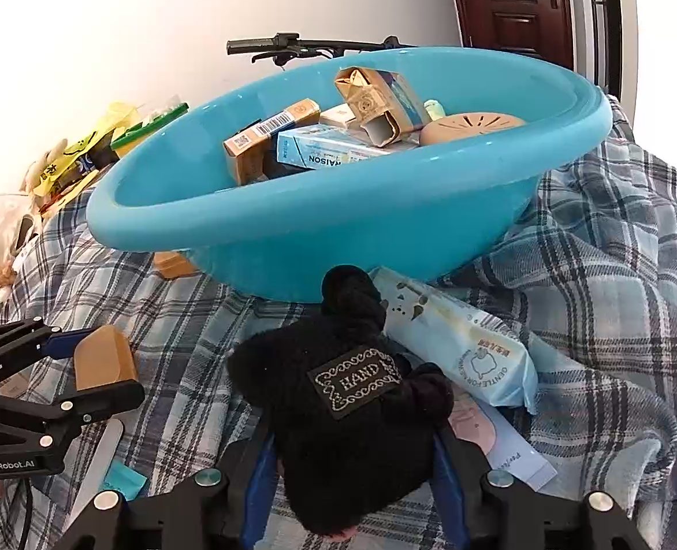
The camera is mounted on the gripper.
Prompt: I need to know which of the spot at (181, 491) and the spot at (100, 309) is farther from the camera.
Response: The spot at (100, 309)

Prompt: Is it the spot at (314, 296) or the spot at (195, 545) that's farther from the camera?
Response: The spot at (314, 296)

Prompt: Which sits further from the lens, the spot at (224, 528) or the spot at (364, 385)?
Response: The spot at (364, 385)

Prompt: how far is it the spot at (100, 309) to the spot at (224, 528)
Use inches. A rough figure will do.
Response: 10 inches

